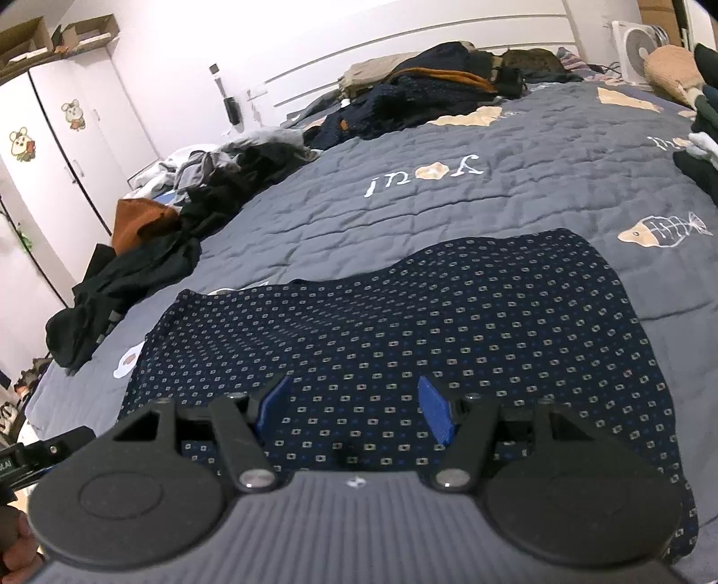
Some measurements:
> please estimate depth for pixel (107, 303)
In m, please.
0.514
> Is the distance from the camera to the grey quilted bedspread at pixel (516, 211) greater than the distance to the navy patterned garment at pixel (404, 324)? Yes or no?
Yes
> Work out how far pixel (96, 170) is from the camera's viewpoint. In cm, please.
158.0
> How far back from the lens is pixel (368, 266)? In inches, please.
14.8
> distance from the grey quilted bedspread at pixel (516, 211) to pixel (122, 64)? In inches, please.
111.9
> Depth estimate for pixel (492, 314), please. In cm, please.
21.9
